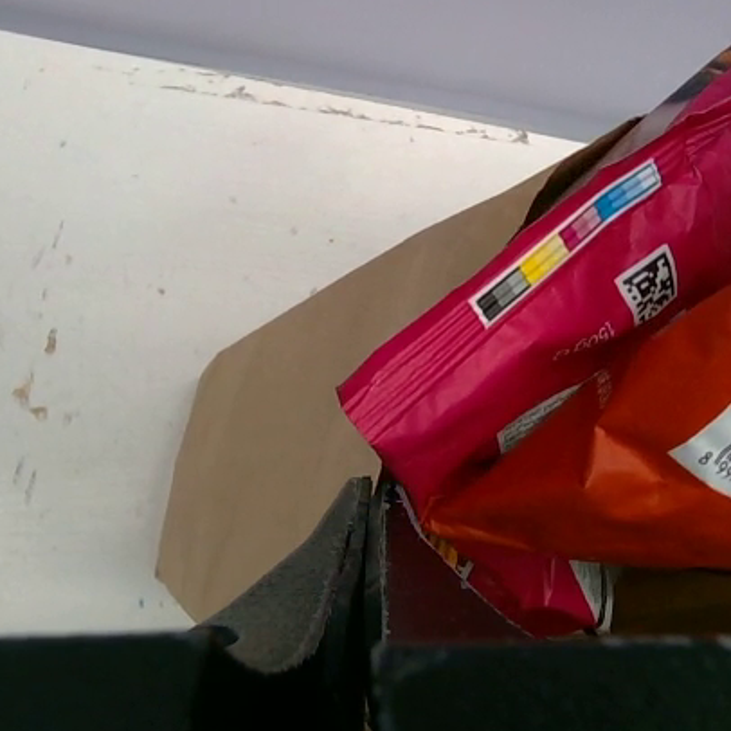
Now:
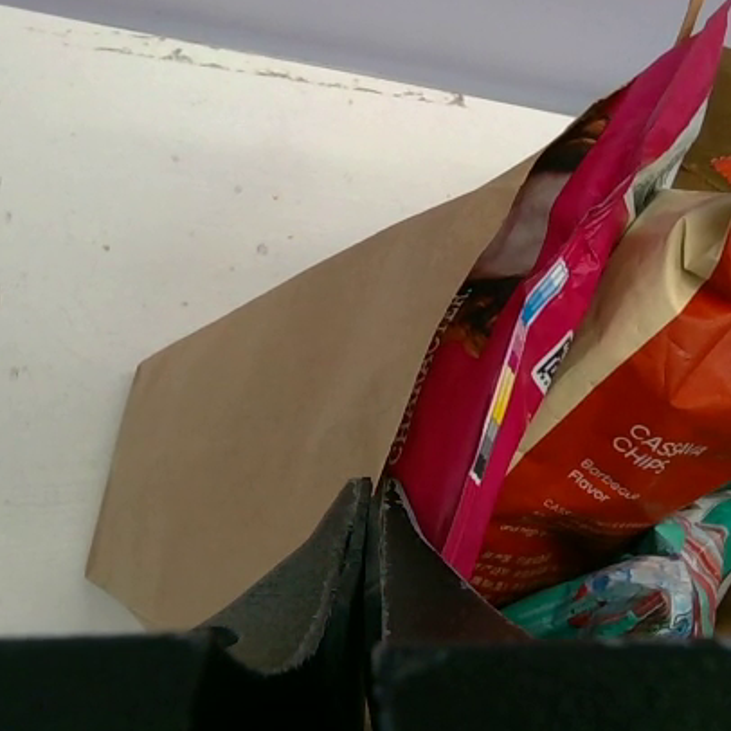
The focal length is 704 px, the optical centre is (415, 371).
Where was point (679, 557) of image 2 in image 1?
out of view
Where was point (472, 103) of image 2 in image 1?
[537, 141]
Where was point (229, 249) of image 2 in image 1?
[282, 293]
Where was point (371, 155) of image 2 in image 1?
[430, 196]
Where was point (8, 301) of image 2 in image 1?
[64, 345]
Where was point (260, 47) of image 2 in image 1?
[323, 83]
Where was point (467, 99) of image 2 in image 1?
[531, 137]
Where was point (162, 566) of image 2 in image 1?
hidden
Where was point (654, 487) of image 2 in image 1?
hidden
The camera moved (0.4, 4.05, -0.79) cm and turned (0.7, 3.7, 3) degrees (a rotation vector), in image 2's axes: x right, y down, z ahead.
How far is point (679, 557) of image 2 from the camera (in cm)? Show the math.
Same point in image 1: out of view, so can't triangulate
Depth by eye ≈ 19.4 cm
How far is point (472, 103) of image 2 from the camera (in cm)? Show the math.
Same point in image 1: (537, 141)
Lens distortion: small
Without the rotation = (537, 141) rotated by (-0.7, -3.7, -3) degrees = (478, 148)
Disparity in y = 148 − 103 = 45 px
Pixels from centre = 148 − 371 = -223 px
Depth = (focal length × move down − pixels from centre × move ahead) / disparity = (704 × 4.05 − (-223) × (-0.79)) / 45 = (2851.2 − 176.17) / 45 = 2675.03 / 45 = 59.4 cm
